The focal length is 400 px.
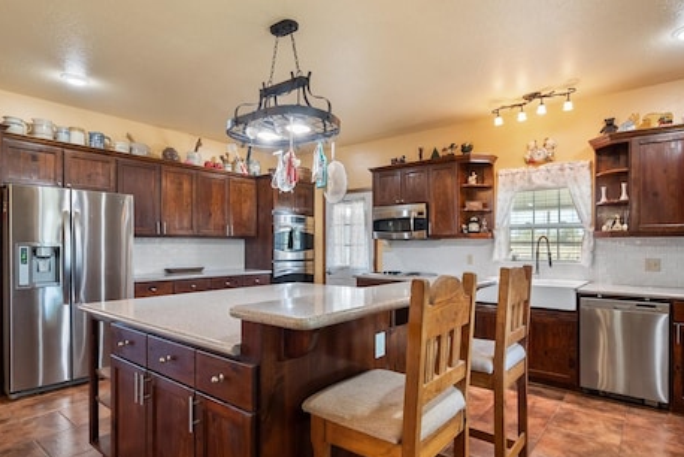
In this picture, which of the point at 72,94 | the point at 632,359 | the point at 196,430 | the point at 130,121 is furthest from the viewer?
the point at 130,121

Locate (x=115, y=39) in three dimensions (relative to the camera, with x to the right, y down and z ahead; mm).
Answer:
(-1557, -1301, 3077)

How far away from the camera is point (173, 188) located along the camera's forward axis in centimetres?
492

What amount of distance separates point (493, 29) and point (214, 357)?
2.61m

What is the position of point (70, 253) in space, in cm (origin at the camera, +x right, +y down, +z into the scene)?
(-238, 24, 380)

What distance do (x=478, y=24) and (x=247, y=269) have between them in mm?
4288

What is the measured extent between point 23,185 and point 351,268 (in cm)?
351

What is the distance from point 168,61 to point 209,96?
0.71 metres

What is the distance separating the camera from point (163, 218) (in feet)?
15.8

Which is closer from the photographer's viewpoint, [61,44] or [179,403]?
[179,403]

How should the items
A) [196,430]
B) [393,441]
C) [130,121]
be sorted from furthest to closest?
1. [130,121]
2. [196,430]
3. [393,441]

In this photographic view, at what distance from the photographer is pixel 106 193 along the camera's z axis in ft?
13.4

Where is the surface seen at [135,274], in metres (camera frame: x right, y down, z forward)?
(-2.33, 0.54, 4.78)

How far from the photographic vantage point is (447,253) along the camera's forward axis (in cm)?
470

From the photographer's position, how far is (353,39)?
2.91 m

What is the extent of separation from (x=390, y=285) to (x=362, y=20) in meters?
1.73

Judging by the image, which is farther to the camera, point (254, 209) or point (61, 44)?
point (254, 209)

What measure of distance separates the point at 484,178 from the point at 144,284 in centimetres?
380

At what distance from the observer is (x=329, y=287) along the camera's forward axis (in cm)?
230

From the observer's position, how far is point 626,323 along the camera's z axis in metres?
2.90

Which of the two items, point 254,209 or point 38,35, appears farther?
point 254,209

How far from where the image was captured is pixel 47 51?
3291 millimetres

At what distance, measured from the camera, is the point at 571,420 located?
2.66 m
